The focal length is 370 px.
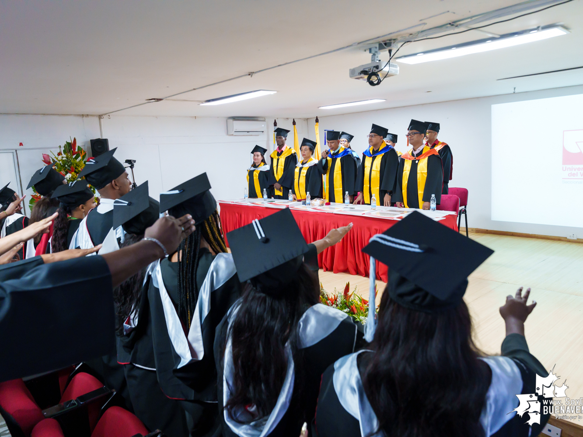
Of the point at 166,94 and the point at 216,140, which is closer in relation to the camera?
the point at 166,94

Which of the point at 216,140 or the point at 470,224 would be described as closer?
the point at 470,224

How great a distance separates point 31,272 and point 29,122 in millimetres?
6816

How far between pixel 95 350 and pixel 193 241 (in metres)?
0.72

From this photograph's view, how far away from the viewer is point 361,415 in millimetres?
821

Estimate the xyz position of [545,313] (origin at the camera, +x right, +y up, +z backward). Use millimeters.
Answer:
(2371, -885, -3491)

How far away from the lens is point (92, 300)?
2.64 feet

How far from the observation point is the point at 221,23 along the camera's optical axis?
2.43m

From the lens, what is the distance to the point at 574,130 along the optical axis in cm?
595

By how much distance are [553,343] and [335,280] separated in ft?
7.64

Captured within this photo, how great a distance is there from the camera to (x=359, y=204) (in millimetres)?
5796

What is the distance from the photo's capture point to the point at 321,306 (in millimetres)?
1114

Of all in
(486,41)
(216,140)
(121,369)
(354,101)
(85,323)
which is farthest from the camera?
(216,140)

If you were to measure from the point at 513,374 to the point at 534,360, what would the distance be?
0.47 ft

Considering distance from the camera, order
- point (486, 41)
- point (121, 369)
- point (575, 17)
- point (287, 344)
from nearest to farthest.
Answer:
point (287, 344) → point (121, 369) → point (575, 17) → point (486, 41)

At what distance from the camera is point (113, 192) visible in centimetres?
249

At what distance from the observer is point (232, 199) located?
8.11 meters

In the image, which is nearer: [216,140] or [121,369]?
[121,369]

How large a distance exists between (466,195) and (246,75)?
4196 millimetres

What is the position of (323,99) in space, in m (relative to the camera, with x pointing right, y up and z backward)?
(0.58, 2.12, -6.63)

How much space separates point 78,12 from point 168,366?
1931 mm

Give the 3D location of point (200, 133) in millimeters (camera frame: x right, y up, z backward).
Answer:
(-2088, 1952, -8595)

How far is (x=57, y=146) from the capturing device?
647 centimetres
